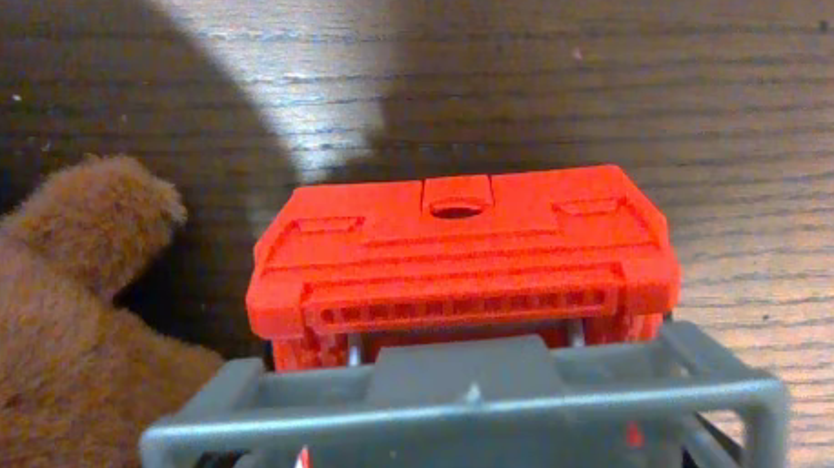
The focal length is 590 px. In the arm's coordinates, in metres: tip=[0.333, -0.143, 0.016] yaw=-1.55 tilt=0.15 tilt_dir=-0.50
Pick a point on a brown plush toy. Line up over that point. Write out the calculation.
Brown plush toy: at (31, 377)
Spot straight below the gripper: (446, 346)
Offset right in the image ≈ -0.058 m
Offset up in the image ≈ 0.018 m (as if seen from straight overhead; perspective puts the point's pixel below the landing spot)
Image right, in the arm's axes = (cos(yaw), sin(yaw)) = (cos(-1.55), sin(-1.55)) = (0.021, -1.000)
Image up, in the arm's axes = (-sin(yaw), cos(yaw)) = (1.000, 0.021)
Move = offset right × image right + offset up × image up = -0.058 × (0.021, -1.000) + 0.018 × (1.000, 0.021) = (0.017, 0.058) m
New position = tip + move = (0.333, -0.143) + (0.017, 0.058) = (0.350, -0.085) m
Distance to move = √(0.017² + 0.058²) = 0.060 m
Lined up before the move (within 0.02 m)? 0.060 ≥ 0.02, so no
